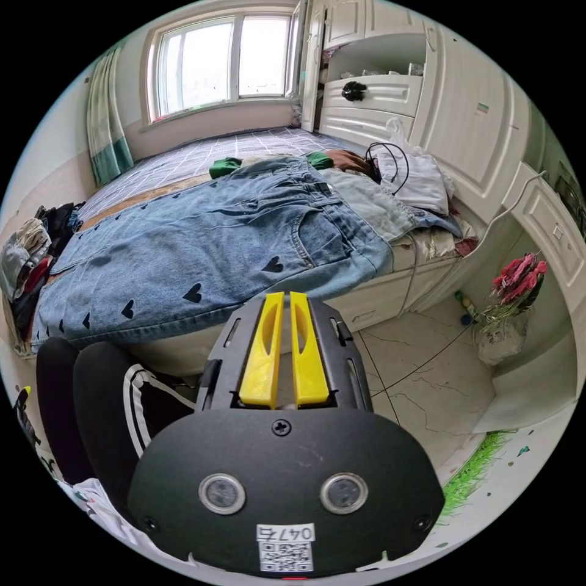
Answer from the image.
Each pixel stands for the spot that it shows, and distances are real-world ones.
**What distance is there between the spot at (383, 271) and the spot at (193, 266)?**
37.1 centimeters

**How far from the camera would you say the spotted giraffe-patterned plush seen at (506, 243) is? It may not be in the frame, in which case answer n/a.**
n/a

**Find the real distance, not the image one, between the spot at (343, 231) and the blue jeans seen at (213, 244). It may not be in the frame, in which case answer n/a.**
27.6 centimeters

